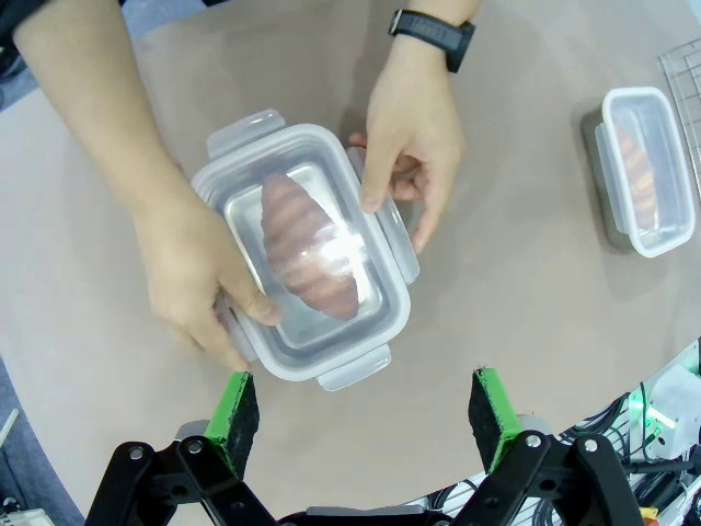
Can you tell how far the croissant near (310, 247) is from the camera?
1. 33 cm
2. 53 cm
Answer:
1
Has point (209, 111) got more than 14 cm of space between it and the camera?
1. No
2. Yes
Answer:
2
Which is farther away in this picture, point (516, 481) or point (289, 27)?
1. point (516, 481)
2. point (289, 27)
Answer:
2
Work out how far point (203, 61) is from the croissant near (310, 247).
1. 22 cm
2. 49 cm
Answer:
1
please estimate depth for point (24, 171)
1. 33 cm
2. 59 cm
Answer:
1
How far would I have to move to get from point (24, 171) to point (516, 481) in a straight line?
1. 108 cm
2. 51 cm
3. 74 cm
Answer:
2
Work out how far point (335, 290) is from the camera's viewpoint.
1. 67 cm
2. 33 cm
Answer:
2
Give me the direct distance from point (289, 27) to point (300, 56).
1. 1 cm
2. 2 cm
3. 4 cm
Answer:
3
